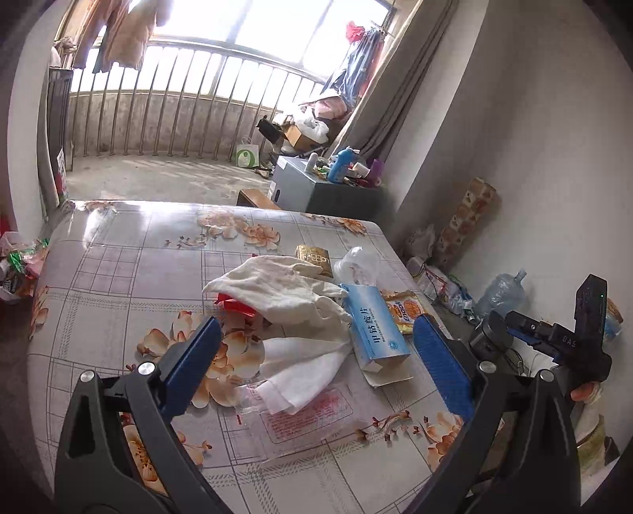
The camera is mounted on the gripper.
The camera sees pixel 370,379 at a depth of 0.271 m.
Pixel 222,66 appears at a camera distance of 1.521 m.
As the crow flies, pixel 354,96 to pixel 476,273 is 1.678 m.
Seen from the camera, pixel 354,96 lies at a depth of 1.637 m.
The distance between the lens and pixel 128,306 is 0.221 m.
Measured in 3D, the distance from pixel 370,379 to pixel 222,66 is 2.330 m.
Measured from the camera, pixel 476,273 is 1.579 m away.
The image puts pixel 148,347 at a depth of 0.199 m.
